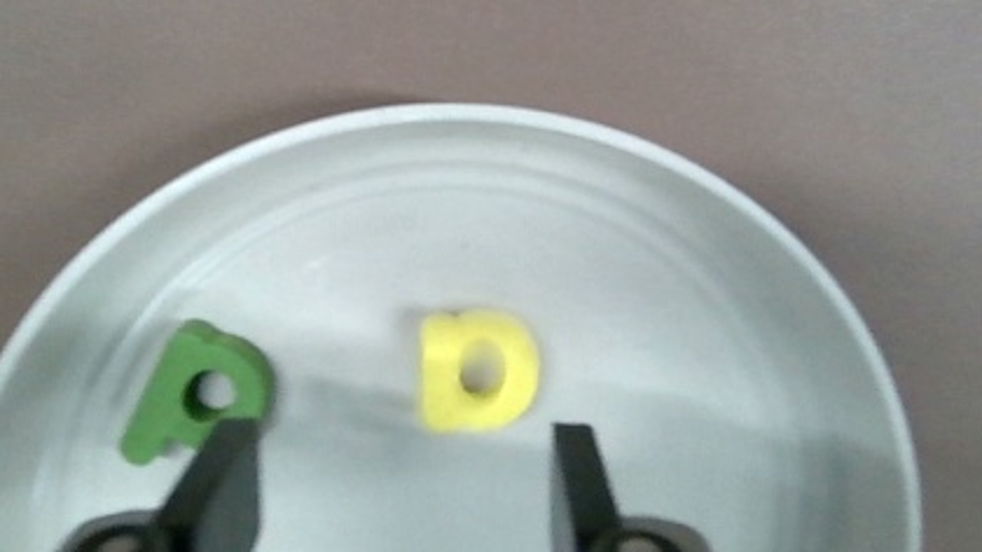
Question: Ignoring left-right and up-down, how far ahead of the fingers along the gripper's axis is the beige plate @ (697, 211) in metres? Digits only.
Answer: 0.022

Question: Does the beige plate @ (697, 211) lie left or right of the jaws?
Answer: right

Question: Homework: given the wrist camera view, must the robot's hand move up or down to point directly at the beige plate @ (697, 211)?
Answer: up

